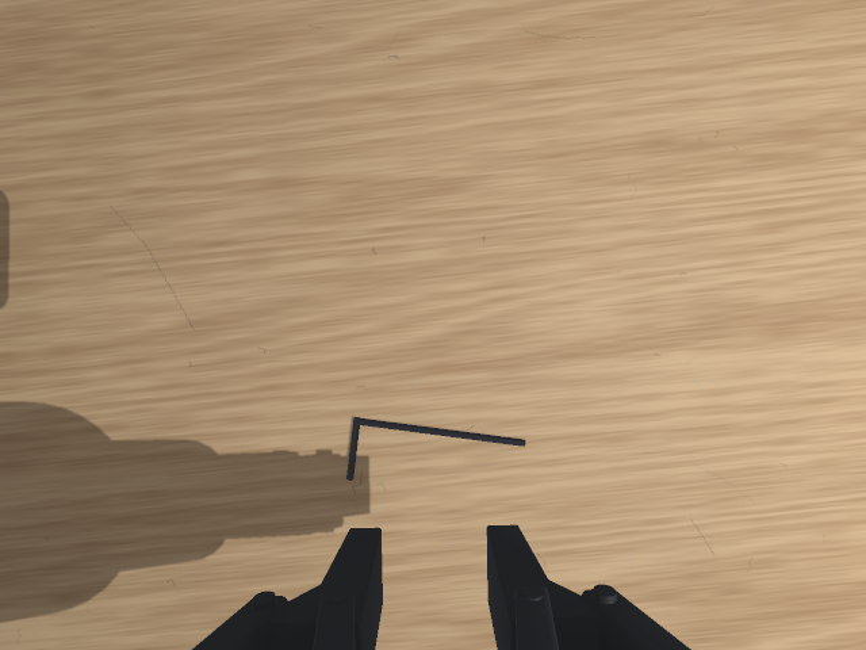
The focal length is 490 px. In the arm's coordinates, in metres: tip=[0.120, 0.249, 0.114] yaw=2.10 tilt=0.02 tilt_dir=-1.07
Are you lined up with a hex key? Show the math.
Hex key: pixel (418, 429)
Going straight down, the gripper lands at: (436, 474)
Offset right in the picture ≈ -0.008 m
Offset up in the picture ≈ 0.021 m
Picture right, in the arm's axes = (cos(yaw), sin(yaw)) = (cos(2.10), sin(2.10)) = (-0.505, 0.863)
Picture up, in the arm's axes = (-sin(yaw), cos(yaw)) = (-0.863, -0.505)
Move = offset right × picture right + offset up × picture up = -0.008 × (-0.505, 0.863) + 0.021 × (-0.863, -0.505) = (-0.014, -0.018) m
Target = tip + move = (0.120, 0.249) + (-0.014, -0.018) = (0.106, 0.231) m
Length of the move = √((-0.014)² + (-0.018)²) = 0.023 m
Lined up (within 0.02 m)? 0.023 ≥ 0.02, so no
